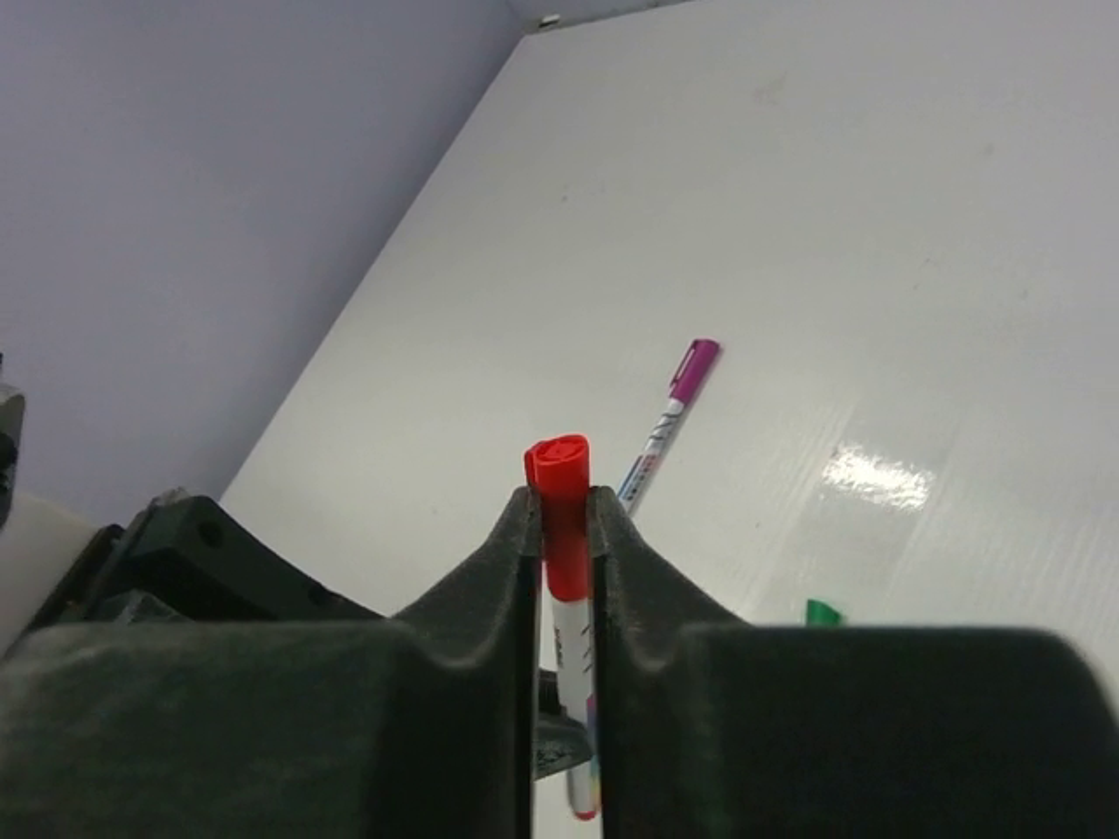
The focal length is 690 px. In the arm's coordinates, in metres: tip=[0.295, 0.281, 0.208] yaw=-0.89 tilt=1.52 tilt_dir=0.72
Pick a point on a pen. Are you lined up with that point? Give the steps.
Pen: pixel (701, 357)
Where the gripper would land, going straight down: (565, 501)
Offset right in the image ≈ -0.033 m, after correcting for the viewing angle (in raw pixels, the point is right of the landing spot)
Offset up in the image ≈ 0.185 m
Image right, in the arm's axes = (cos(yaw), sin(yaw)) = (cos(-0.89), sin(-0.89)) = (0.629, -0.777)
Image up, in the arm's axes = (-sin(yaw), cos(yaw)) = (0.777, 0.629)
Move = offset right × image right + offset up × image up = -0.033 × (0.629, -0.777) + 0.185 × (0.777, 0.629) = (0.123, 0.142) m
Goal = tip + move = (0.295, 0.281) + (0.123, 0.142) = (0.418, 0.423) m
Distance to move = √(0.123² + 0.142²) = 0.188 m
Lined up (within 0.02 m)? 0.188 ≥ 0.02, so no
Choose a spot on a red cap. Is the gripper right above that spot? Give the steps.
Red cap: pixel (556, 464)
Where the gripper would land, going straight down: (565, 501)
Offset right in the image ≈ 0.007 m
Offset up in the image ≈ -0.001 m
Image right, in the arm's axes = (cos(yaw), sin(yaw)) = (cos(-0.89), sin(-0.89)) = (0.629, -0.777)
Image up, in the arm's axes = (-sin(yaw), cos(yaw)) = (0.777, 0.629)
Move = offset right × image right + offset up × image up = 0.007 × (0.629, -0.777) + (-0.001) × (0.777, 0.629) = (0.004, -0.006) m
Goal = tip + move = (0.295, 0.281) + (0.004, -0.006) = (0.299, 0.275) m
Distance to move = √(0.004² + (-0.006)²) = 0.007 m
Lined up (within 0.02 m)? 0.007 < 0.02, so yes
